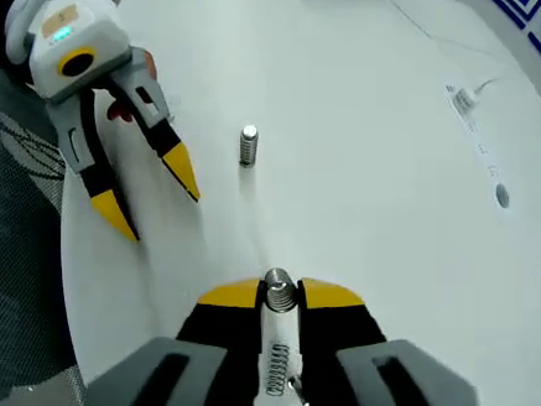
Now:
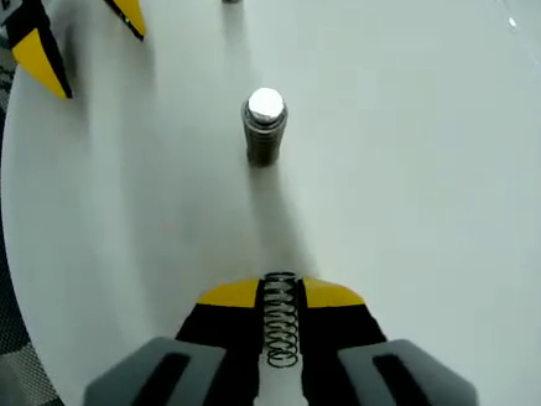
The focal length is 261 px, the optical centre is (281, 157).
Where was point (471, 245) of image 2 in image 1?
[398, 329]
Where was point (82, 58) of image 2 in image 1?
[135, 191]
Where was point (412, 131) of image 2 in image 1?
[361, 263]
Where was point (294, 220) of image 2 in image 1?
[284, 317]
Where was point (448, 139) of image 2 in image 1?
[387, 265]
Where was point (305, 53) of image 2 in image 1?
[295, 214]
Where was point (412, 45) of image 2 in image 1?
[372, 197]
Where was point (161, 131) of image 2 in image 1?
[205, 262]
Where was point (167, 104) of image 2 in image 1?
[208, 245]
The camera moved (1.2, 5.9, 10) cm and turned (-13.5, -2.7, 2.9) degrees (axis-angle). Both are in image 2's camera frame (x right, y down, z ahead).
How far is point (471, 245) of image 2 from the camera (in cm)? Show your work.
Match in image 1: (398, 329)
Lens distortion: too large to triangulate
Depth by eye ≈ 13.2 cm
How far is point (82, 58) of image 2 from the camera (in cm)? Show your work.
Match in image 1: (135, 191)
Lens distortion: too large to triangulate
Depth by eye ≈ 14.1 cm
